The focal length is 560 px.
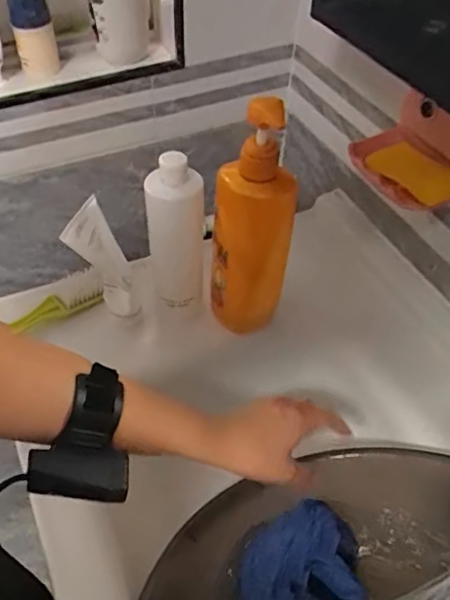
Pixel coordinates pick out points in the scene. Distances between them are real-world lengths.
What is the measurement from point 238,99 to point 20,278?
445mm

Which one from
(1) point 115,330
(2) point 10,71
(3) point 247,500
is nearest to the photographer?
(3) point 247,500

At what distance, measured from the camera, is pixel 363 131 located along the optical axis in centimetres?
81.4

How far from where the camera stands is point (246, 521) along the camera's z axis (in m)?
0.559

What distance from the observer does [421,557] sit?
1.813 ft

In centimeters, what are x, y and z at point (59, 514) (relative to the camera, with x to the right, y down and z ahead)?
(-15.8, 20.5, 51.1)

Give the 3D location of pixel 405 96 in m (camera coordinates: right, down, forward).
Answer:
(0.207, -0.234, 0.692)

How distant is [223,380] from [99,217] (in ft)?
0.816

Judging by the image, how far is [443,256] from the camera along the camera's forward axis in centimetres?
70.1

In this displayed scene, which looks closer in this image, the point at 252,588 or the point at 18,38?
the point at 252,588

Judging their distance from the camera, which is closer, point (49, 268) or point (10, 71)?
point (10, 71)

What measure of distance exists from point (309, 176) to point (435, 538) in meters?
0.602

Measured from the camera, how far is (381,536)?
566 mm

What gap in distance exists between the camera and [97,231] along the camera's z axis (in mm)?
606

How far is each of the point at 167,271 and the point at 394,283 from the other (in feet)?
1.035

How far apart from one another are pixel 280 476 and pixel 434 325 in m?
0.341

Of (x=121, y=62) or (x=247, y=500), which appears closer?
(x=247, y=500)

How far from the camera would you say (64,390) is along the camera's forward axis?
392 millimetres

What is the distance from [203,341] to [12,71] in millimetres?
439

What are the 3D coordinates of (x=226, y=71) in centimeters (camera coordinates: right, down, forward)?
(0.0, -34.4, 88.6)

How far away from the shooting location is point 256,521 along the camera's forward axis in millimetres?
564

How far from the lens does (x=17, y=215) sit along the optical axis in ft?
2.648

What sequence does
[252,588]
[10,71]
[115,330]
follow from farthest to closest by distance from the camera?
[10,71], [115,330], [252,588]
